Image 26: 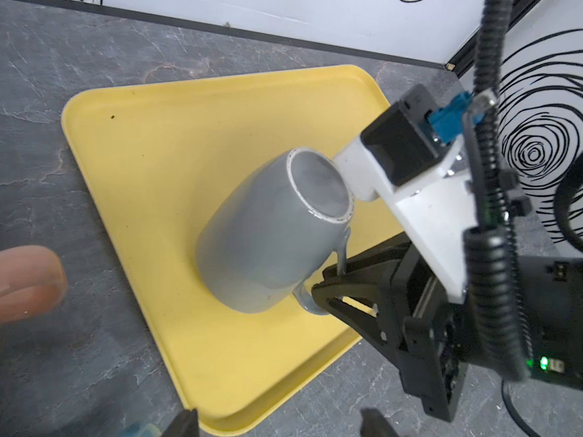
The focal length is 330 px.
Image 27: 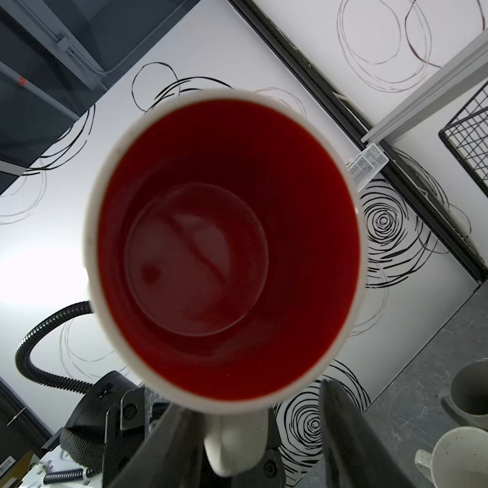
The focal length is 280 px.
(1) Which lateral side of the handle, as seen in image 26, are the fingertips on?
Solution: right
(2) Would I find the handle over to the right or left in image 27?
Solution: right
